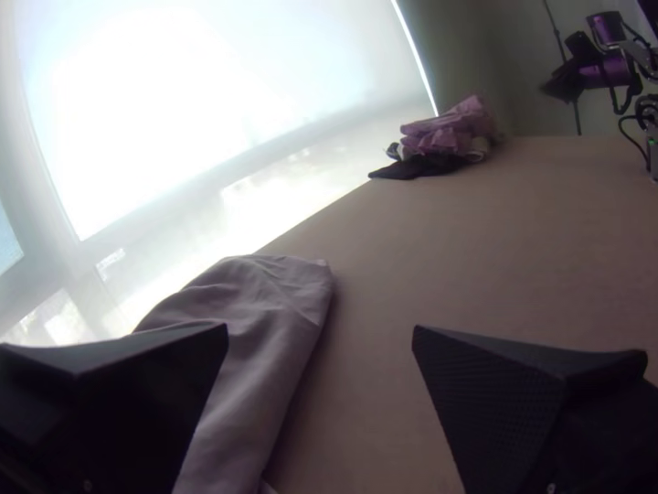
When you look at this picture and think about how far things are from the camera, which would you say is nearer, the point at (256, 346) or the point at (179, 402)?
The point at (179, 402)

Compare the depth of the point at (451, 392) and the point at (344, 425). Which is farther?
The point at (344, 425)

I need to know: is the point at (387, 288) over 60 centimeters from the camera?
No

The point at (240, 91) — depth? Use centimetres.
68.1 centimeters

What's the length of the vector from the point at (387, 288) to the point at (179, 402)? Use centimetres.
25.1 centimeters

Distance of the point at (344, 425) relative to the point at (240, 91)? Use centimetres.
73.7 centimeters

